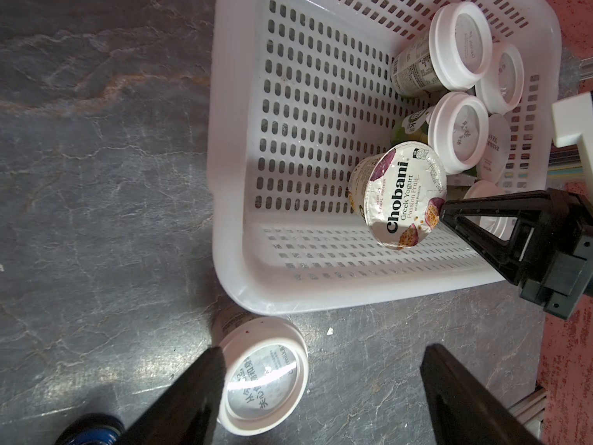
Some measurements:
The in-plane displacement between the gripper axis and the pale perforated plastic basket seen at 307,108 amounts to 16 mm to the left and 56 mm up.
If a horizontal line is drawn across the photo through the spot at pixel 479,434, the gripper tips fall above it.
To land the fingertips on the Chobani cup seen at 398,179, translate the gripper 67 mm to the right, 3 mm up and 162 mm forward.
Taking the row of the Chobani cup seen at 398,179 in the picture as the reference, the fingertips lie below it.
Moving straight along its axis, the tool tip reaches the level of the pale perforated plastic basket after 202 mm.
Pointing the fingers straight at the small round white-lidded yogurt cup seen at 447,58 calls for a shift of 109 mm to the right and 95 mm up.
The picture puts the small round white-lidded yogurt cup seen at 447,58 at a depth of 232 mm.
